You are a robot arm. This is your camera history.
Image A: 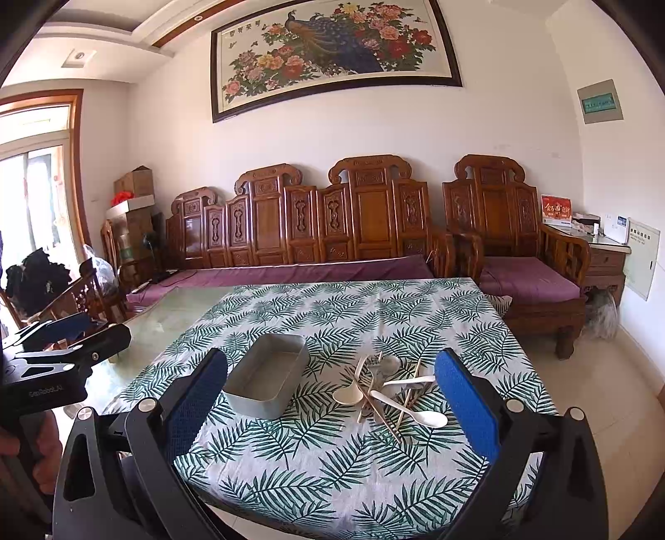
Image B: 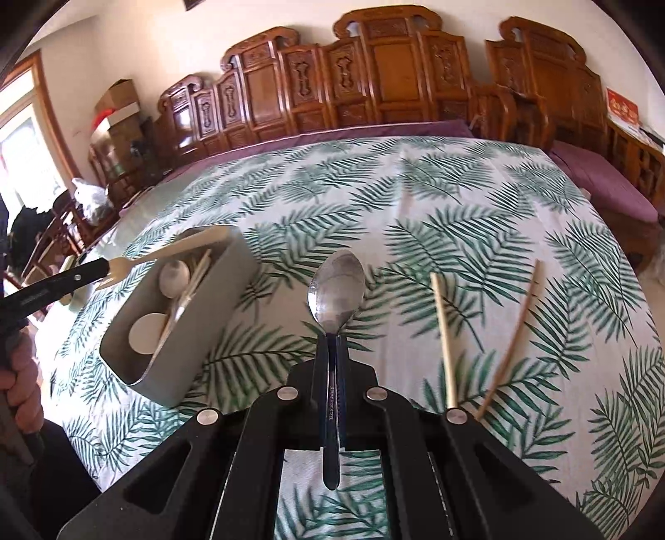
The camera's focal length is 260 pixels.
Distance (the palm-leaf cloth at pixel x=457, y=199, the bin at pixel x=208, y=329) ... 14 in.
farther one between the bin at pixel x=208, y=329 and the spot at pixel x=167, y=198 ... The spot at pixel x=167, y=198.
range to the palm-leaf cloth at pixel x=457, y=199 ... 12 in.
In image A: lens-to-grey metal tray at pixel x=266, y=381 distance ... 20 in.
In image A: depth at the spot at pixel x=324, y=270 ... 58 in.
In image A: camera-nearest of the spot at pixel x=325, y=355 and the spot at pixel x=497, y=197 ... The spot at pixel x=325, y=355.
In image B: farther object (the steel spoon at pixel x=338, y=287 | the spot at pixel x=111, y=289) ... The spot at pixel x=111, y=289.
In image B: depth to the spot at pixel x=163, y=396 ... 7 in.
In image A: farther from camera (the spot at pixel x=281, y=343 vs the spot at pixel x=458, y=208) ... The spot at pixel x=458, y=208.
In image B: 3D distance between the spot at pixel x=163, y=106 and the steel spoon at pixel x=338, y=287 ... 84 in.
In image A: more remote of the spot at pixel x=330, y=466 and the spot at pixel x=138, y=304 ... The spot at pixel x=138, y=304.
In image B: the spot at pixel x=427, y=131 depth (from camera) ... 33 in.
